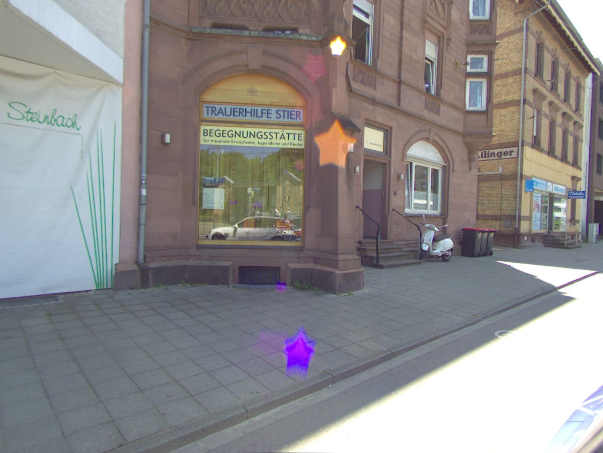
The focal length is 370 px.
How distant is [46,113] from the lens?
537 centimetres

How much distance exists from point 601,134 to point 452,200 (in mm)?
28724

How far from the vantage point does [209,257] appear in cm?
699

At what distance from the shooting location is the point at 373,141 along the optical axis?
11076mm

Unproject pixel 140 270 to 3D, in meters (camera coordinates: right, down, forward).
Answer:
(-2.71, 0.71, 6.21)

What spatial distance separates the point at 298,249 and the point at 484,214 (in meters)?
17.3

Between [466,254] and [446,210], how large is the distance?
1783 millimetres

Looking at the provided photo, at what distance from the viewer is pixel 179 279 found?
264 inches

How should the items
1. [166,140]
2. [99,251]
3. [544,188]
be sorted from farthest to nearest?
[544,188]
[166,140]
[99,251]

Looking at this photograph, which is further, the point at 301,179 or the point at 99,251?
the point at 301,179

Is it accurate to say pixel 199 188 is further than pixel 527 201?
No

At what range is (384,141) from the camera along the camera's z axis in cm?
1143

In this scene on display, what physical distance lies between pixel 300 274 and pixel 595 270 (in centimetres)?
1019

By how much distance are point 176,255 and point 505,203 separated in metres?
19.2

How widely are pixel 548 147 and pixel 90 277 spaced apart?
2489 centimetres

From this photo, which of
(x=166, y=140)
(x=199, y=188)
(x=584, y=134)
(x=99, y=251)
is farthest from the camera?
(x=584, y=134)

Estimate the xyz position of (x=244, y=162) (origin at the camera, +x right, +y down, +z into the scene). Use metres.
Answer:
(-1.21, -1.27, 7.75)

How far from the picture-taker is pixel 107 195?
238 inches

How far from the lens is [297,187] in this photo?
303 inches

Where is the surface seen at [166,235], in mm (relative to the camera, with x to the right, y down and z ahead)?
(-2468, 157, 6739)

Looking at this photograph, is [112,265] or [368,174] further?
[368,174]

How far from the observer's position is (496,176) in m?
20.8

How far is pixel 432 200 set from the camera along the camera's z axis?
13834mm
